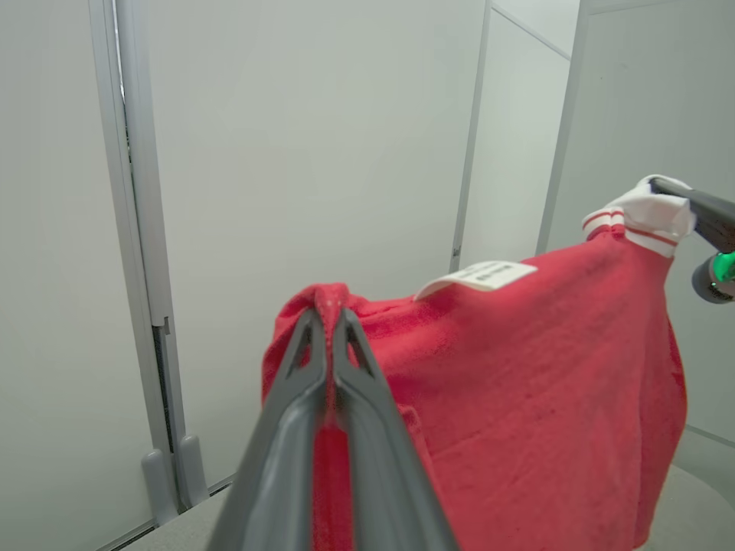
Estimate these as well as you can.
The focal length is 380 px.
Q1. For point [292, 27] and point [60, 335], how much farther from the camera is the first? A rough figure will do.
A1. 5 in.

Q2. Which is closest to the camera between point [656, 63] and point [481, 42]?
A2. Point [656, 63].

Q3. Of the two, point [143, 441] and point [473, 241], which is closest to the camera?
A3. Point [143, 441].

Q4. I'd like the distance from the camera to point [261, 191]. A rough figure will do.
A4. 27 in.

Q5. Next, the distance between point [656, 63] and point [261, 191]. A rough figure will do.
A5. 33 in.

